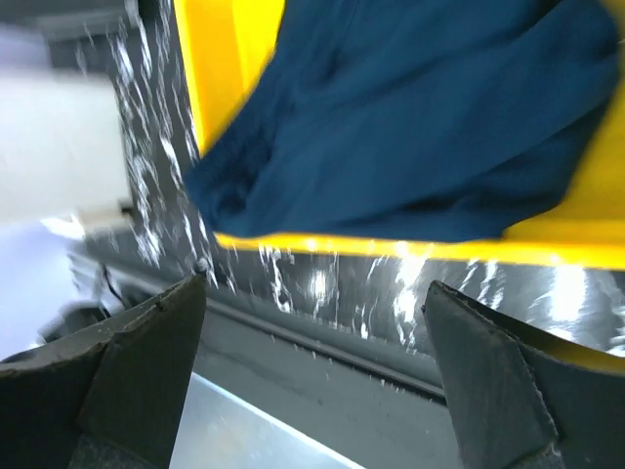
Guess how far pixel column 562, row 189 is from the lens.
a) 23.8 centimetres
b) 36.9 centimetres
a) 23.8 centimetres
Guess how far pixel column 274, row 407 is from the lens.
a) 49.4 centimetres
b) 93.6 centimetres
a) 49.4 centimetres
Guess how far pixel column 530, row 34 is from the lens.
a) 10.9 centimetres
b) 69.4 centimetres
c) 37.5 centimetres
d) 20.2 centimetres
d) 20.2 centimetres
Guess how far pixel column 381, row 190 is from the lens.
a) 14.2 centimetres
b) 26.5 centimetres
b) 26.5 centimetres
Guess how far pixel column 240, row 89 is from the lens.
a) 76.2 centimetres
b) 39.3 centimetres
b) 39.3 centimetres
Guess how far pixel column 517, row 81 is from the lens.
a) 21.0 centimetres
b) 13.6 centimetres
a) 21.0 centimetres
